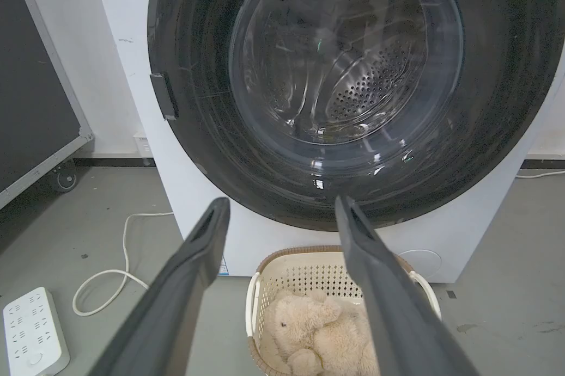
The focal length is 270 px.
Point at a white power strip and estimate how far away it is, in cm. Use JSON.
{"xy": [36, 344], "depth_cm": 53.1}
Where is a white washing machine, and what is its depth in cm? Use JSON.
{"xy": [372, 99], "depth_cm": 40.7}
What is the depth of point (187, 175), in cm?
46.9
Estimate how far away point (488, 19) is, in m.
0.29
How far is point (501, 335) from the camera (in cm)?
53.0
